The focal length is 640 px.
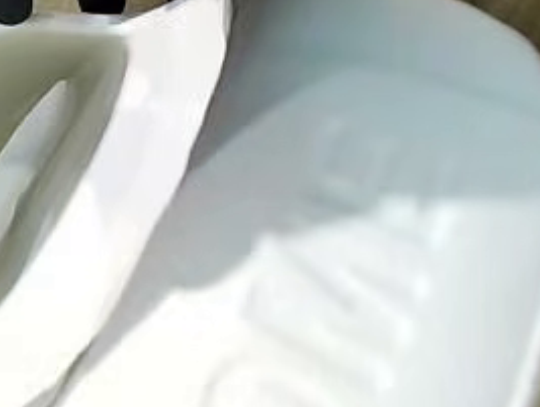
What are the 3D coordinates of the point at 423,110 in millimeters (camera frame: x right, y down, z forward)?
(24, -15, 107)

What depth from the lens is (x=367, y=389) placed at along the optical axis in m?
0.098

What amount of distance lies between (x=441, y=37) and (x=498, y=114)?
0.015 meters

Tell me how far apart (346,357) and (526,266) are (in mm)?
28

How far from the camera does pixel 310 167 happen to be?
106 mm

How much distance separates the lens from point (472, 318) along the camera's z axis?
0.099 meters

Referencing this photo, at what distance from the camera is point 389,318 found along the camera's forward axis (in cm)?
10.0

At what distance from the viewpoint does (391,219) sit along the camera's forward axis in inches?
4.05

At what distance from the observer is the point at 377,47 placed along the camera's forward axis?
110 mm

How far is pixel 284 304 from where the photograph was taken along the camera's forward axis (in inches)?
3.98

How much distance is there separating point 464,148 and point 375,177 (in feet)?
0.045

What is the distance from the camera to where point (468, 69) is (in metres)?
0.107

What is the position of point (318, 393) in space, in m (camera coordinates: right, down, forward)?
(0.006, 0.027, 0.098)

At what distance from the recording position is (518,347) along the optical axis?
0.097 meters

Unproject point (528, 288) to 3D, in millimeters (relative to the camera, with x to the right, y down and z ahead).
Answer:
(35, 11, 99)
